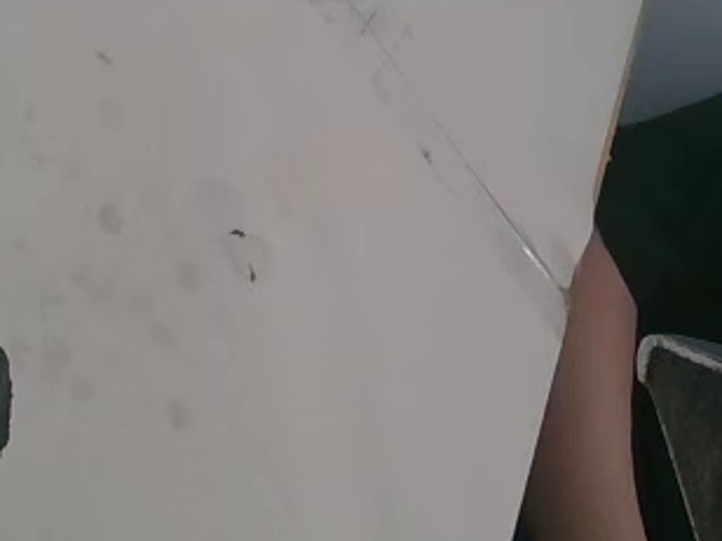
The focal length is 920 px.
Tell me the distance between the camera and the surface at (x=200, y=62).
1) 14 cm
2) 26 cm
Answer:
2)
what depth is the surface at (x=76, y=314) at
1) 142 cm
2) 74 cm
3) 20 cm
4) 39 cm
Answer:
3)
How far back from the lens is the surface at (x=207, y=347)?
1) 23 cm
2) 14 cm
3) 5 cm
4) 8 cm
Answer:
1)
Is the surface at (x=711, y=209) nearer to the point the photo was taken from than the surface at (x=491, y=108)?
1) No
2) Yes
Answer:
1)
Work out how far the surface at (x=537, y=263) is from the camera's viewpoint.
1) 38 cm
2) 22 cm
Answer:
1)
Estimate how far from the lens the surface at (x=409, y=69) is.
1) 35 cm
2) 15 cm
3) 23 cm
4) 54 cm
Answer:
1)
